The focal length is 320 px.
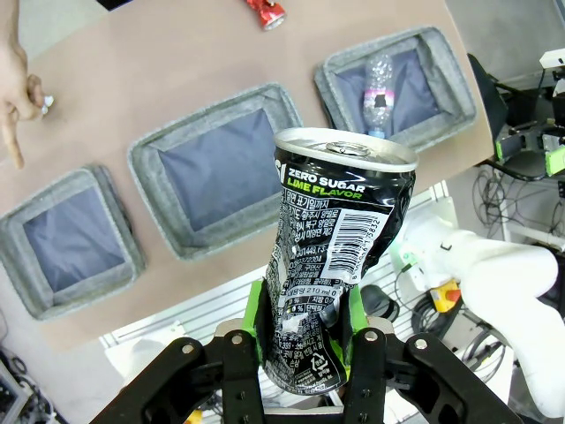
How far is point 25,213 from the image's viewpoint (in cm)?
49.4

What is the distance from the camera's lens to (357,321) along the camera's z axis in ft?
0.382

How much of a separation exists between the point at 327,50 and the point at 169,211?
43.4 centimetres

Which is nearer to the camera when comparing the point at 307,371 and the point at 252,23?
the point at 307,371

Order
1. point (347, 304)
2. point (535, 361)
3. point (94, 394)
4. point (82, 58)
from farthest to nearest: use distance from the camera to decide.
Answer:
point (94, 394), point (82, 58), point (535, 361), point (347, 304)

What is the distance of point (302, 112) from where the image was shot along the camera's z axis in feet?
1.917

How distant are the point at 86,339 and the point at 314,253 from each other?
0.703m

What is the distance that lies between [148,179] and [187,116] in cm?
14.4

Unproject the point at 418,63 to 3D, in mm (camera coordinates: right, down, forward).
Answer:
(286, -333, 599)

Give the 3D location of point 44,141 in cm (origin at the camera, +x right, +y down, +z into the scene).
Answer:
(-47.8, -14.8, 49.3)

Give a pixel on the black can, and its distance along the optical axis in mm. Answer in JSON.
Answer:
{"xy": [344, 230], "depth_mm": 110}

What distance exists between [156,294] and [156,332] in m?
0.225

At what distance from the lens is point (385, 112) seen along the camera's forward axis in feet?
1.857

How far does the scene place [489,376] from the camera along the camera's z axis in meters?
0.917

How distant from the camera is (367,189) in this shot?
0.330ft

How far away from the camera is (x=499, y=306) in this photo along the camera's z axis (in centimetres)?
46.1

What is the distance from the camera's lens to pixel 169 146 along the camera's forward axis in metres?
0.539

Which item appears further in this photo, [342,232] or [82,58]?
[82,58]
